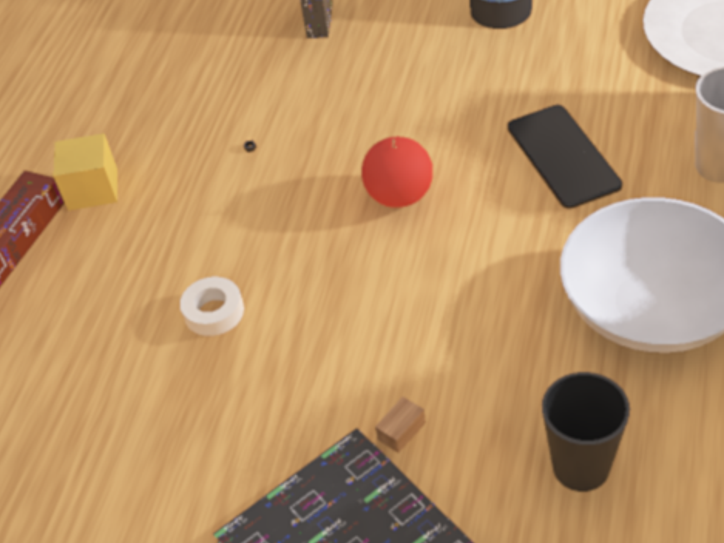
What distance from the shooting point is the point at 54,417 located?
1113 millimetres

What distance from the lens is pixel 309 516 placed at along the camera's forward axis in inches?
39.20

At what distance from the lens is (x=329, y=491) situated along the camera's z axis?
100.9cm

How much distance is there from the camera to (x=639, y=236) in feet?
3.798

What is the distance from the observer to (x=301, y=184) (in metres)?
1.283

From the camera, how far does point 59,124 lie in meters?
1.389

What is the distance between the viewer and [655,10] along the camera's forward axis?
1393 mm

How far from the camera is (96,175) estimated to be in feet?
4.134
